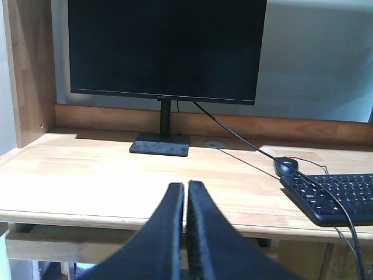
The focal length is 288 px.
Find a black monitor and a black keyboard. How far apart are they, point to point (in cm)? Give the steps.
Black monitor: pixel (166, 47), depth ≈ 80.6 cm
Black keyboard: pixel (360, 197), depth ≈ 60.1 cm
Difference across the image ≈ 55.5 cm
Depth difference = 80.6 - 60.1 = 20.5 cm
Total distance = sqrt(difference across the image^2 + depth difference^2) = sqrt(55.5^2 + 20.5^2) = 59.2 cm
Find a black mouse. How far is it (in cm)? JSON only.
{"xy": [284, 168], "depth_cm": 74.1}
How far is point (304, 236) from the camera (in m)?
0.529
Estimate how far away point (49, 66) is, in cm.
93.5
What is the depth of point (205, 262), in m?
0.065
